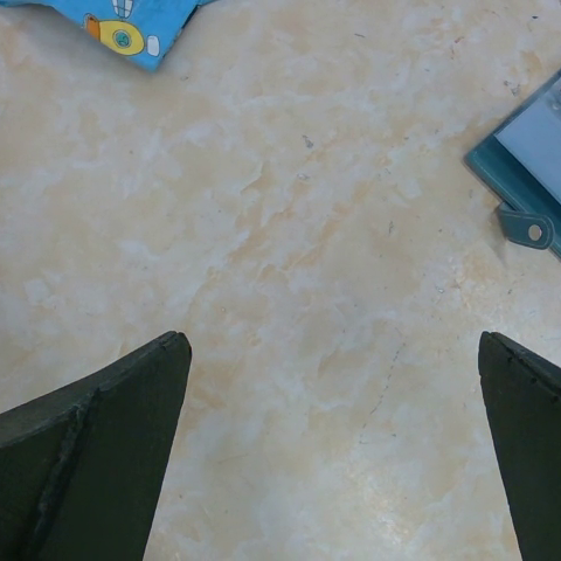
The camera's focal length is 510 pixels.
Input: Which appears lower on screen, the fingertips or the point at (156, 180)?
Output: The fingertips.
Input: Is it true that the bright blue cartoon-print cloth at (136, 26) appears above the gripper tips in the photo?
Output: Yes.
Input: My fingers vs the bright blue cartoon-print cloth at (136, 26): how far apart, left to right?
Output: 0.128 m left.
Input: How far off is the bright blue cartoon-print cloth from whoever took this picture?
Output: 0.327 m.
